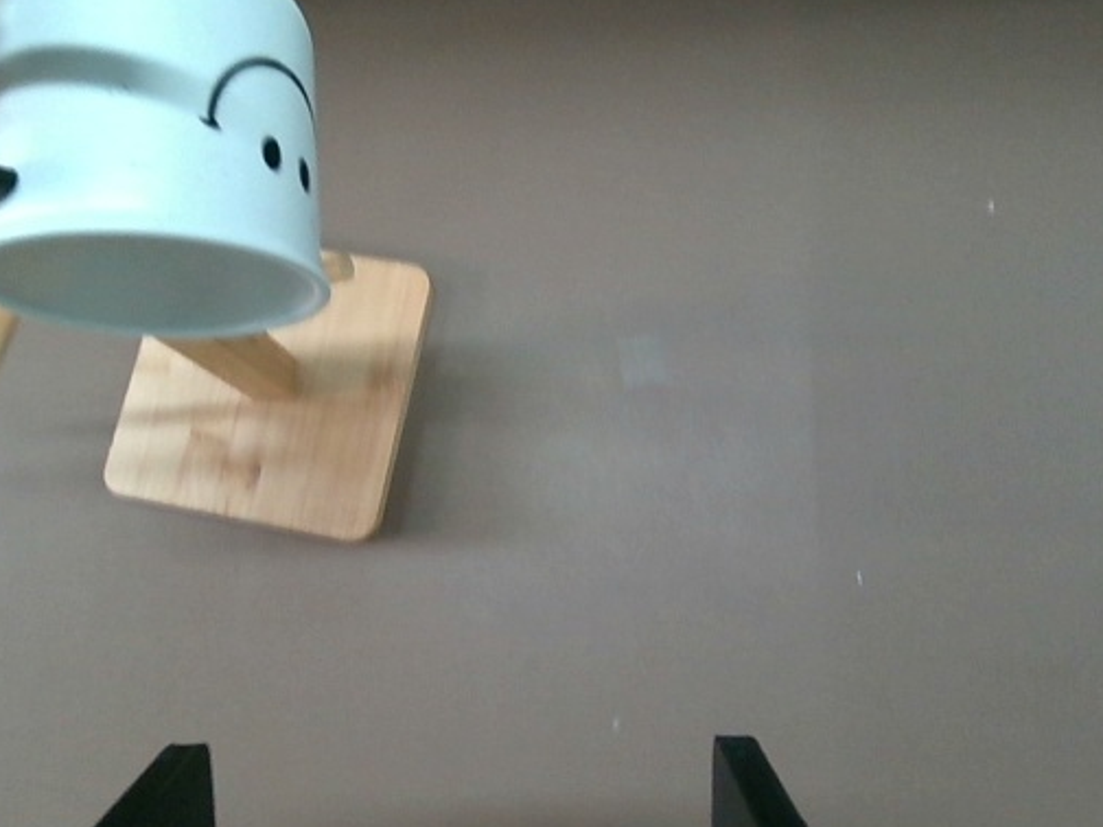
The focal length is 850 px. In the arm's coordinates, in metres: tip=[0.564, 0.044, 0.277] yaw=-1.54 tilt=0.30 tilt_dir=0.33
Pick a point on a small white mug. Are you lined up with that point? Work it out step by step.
Small white mug: pixel (136, 182)
Spot straight below the gripper: (554, 662)
Offset right in the image ≈ -0.078 m
Offset up in the image ≈ 0.126 m
Image right, in the arm's axes = (cos(yaw), sin(yaw)) = (cos(-1.54), sin(-1.54)) = (0.031, -1.000)
Image up, in the arm's axes = (-sin(yaw), cos(yaw)) = (1.000, 0.031)
Move = offset right × image right + offset up × image up = -0.078 × (0.031, -1.000) + 0.126 × (1.000, 0.031) = (0.124, 0.082) m
Target = tip + move = (0.564, 0.044) + (0.124, 0.082) = (0.688, 0.126) m
Length of the move = √(0.124² + 0.082²) = 0.149 m
Lined up (within 0.02 m)? 0.149 ≥ 0.02, so no
